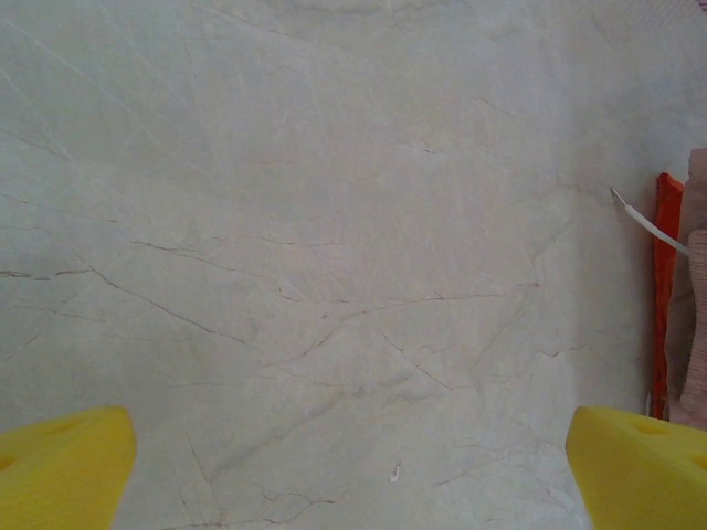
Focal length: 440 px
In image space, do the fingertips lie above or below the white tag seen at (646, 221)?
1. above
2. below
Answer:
2
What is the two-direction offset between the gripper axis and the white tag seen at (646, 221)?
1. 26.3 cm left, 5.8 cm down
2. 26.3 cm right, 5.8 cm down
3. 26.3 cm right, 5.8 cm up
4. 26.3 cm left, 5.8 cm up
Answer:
2
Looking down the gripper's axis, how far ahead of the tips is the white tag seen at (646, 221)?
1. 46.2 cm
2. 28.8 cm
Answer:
2
